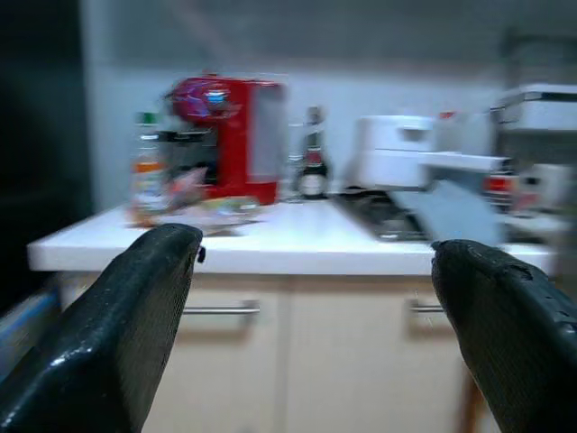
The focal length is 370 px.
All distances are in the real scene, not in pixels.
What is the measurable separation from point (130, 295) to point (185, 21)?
3.350 feet

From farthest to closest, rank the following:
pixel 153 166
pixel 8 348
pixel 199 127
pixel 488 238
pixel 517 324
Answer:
pixel 199 127
pixel 153 166
pixel 488 238
pixel 8 348
pixel 517 324

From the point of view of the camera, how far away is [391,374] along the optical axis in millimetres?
552

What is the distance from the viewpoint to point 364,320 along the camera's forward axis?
527 mm

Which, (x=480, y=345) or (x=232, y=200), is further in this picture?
(x=232, y=200)

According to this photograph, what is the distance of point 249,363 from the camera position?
524mm

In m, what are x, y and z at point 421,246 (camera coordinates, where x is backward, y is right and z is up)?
(-0.528, 0.195, -0.051)

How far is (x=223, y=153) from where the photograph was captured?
80.6 cm

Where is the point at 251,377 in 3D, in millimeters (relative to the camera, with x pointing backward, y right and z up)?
(-529, -53, -243)

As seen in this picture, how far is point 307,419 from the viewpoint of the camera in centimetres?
55.6

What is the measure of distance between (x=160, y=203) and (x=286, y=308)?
9.71 inches

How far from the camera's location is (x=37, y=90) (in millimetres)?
774

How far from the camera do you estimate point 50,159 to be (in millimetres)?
790

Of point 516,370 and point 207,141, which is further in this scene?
point 207,141

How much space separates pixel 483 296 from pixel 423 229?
52.4 cm

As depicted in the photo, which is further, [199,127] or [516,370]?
[199,127]

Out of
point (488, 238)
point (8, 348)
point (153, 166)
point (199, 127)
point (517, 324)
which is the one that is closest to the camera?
point (517, 324)

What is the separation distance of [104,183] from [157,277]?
102.4 cm

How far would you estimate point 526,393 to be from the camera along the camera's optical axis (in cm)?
6.5

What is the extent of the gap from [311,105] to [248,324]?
2.225 feet

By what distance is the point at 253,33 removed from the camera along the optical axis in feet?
3.105

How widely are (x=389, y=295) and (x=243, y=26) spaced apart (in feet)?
2.552

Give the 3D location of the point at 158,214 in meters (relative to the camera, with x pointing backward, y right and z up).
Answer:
(-0.545, -0.195, -0.004)
